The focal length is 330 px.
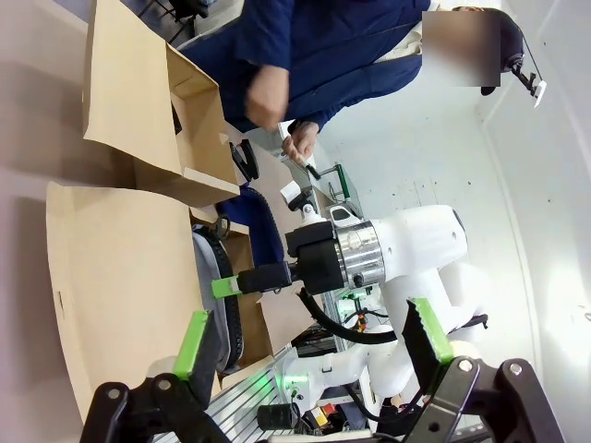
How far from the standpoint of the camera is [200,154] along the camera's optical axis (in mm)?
619

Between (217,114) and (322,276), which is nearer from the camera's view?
(322,276)

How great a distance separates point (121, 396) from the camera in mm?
80

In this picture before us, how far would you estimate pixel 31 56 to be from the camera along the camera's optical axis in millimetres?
286

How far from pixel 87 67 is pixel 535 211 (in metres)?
3.666

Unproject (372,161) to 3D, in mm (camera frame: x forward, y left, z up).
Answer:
(3796, -901, 753)

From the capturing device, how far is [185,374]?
0.096 metres

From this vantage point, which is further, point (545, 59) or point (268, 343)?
point (545, 59)

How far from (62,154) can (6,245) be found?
0.458 feet

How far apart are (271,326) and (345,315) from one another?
58.20 inches

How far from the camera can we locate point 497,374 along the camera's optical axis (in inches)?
3.37

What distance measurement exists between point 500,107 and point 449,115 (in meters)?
0.670

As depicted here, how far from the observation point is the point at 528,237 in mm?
2976

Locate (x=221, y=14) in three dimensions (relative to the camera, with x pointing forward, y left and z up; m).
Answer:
(2.036, 0.534, 1.527)

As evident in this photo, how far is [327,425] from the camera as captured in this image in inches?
43.10

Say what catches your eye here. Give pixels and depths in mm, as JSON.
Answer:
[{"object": "smaller cardboard box", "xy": [130, 93], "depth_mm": 327}]

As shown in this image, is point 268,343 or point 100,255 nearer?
point 100,255

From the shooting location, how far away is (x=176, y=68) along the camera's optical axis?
52.6cm
